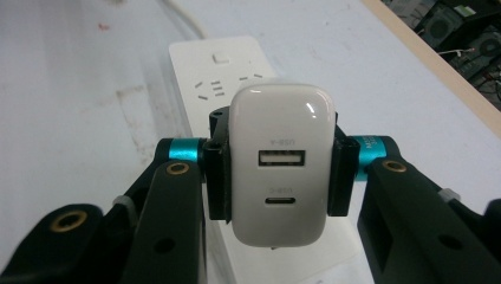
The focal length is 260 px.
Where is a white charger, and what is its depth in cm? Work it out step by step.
Pixel: (279, 172)
Edge pixels: (281, 84), (281, 246)
Span in the image = 246 - 84 = 162 px
Physical span ≈ 6.0 cm
Distance from the camera = focal length · physical span / span in the image = 260 · 6.0 / 162 = 9.6 cm
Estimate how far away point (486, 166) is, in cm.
25.8
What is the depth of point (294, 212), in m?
0.094
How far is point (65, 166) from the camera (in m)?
0.190
